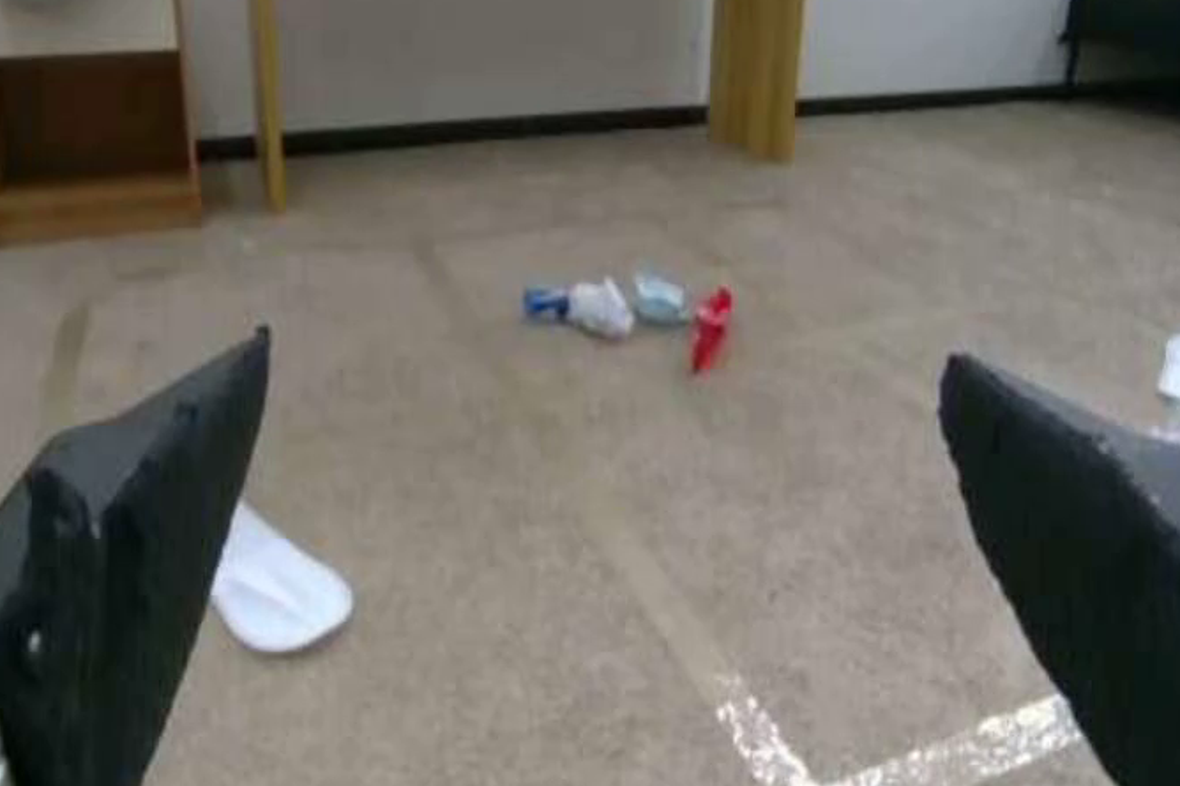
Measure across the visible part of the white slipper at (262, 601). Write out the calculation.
Actual size ≈ 9.8 cm
Opposite edges: (236, 636), (300, 552)
Apparent size = √((300 − 236)² + (636 − 552)²) = 106 px
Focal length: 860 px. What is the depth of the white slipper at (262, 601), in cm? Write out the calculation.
Distance from the camera = focal length × actual size / apparent size = 860 × 9.8 / 106 = 79.5 cm
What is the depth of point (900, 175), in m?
2.233
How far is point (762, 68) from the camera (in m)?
2.348
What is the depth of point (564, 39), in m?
2.504
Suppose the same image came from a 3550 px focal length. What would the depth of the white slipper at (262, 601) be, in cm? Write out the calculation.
Distance from the camera = focal length × actual size / apparent size = 3550 × 9.8 / 106 = 328.2 cm
